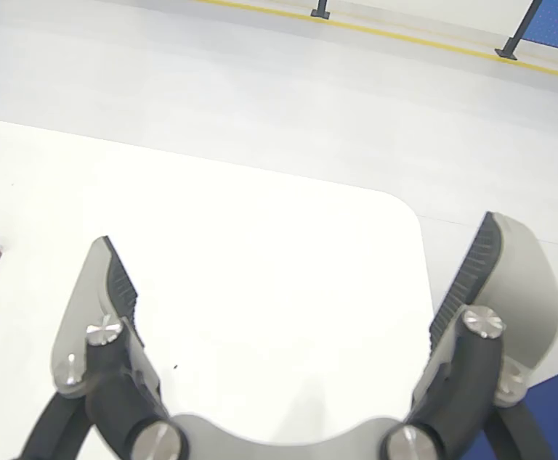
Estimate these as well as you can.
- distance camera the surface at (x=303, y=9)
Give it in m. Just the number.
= 2.6
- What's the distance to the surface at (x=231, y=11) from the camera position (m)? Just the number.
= 2.5
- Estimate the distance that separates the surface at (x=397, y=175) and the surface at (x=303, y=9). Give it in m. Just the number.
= 1.9
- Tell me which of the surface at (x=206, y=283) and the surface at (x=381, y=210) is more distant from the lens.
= surface at (x=381, y=210)
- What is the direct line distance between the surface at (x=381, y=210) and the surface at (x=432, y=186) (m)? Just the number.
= 1.2
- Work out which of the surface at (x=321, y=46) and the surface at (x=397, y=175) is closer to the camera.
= surface at (x=397, y=175)
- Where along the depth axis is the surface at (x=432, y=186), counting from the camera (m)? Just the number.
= 1.5
